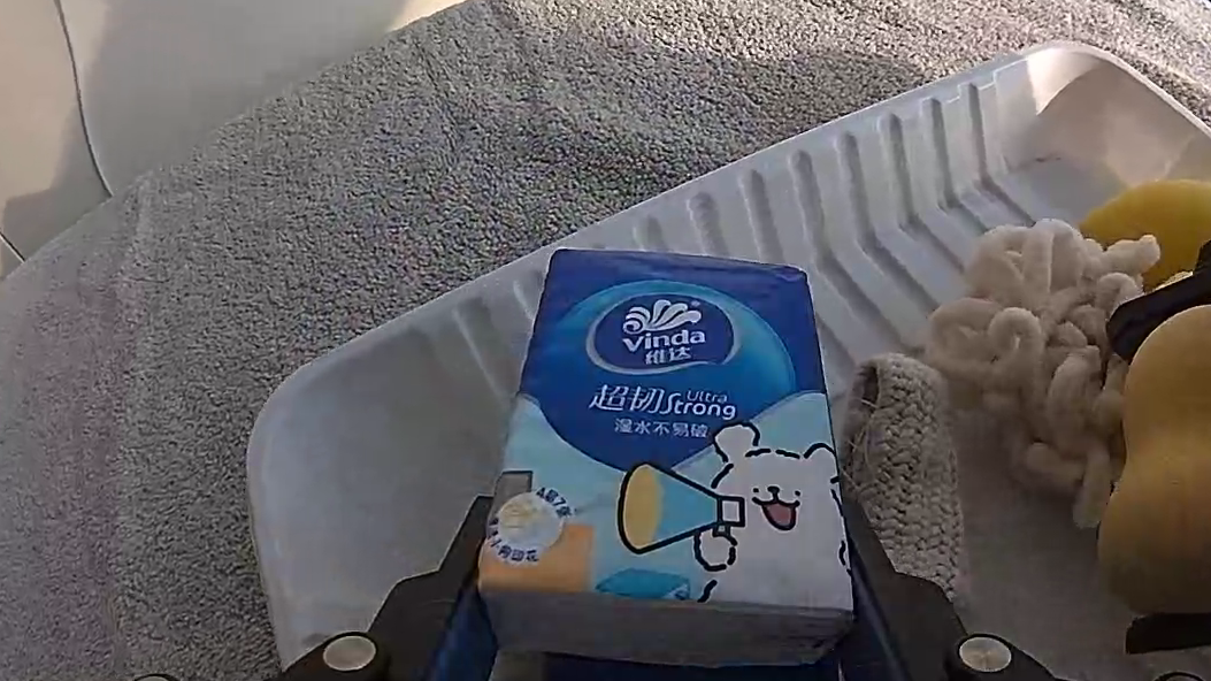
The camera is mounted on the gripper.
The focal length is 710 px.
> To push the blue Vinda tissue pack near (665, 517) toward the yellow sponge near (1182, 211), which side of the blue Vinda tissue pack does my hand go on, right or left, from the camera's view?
left
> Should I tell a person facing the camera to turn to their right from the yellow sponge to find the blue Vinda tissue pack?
yes
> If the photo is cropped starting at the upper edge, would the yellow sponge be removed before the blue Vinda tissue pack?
yes
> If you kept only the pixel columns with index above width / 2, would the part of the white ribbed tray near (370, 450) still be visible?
no
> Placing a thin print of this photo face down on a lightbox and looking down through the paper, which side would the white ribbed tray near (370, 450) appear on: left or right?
right
